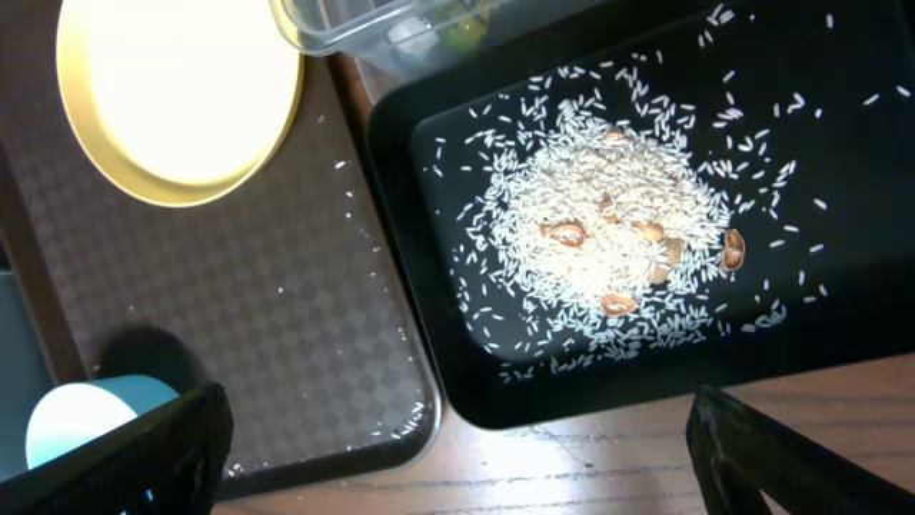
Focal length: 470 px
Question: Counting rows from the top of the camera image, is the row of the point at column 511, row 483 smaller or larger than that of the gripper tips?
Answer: Larger

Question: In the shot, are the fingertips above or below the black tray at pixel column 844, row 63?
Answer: Below

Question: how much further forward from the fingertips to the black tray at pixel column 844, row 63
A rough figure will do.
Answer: 0.17 meters

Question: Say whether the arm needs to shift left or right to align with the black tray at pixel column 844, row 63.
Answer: Right

